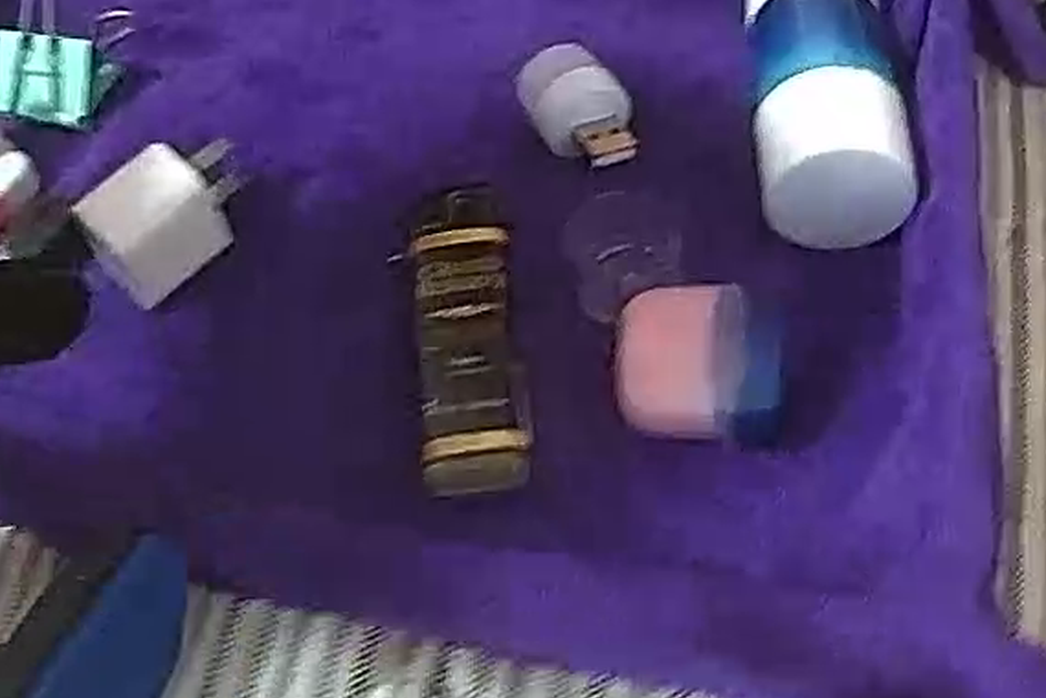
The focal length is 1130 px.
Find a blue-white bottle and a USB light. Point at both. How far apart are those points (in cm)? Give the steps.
Blue-white bottle: pixel (821, 98), depth: about 25.4 cm
USB light: pixel (573, 101), depth: about 27.8 cm
Gap in the image plane: about 5.8 cm
Depth gap = 27.8 - 25.4 = 2.4 cm
Total distance = sqrt(gap in the image plane^2 + depth gap^2) = sqrt(5.8^2 + 2.4^2) = 6.3 cm
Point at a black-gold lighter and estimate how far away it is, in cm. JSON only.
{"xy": [468, 337], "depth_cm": 24.4}
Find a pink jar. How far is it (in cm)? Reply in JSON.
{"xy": [692, 360], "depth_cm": 22.9}
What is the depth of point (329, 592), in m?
0.20
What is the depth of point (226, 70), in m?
0.32
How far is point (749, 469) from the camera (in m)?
0.23
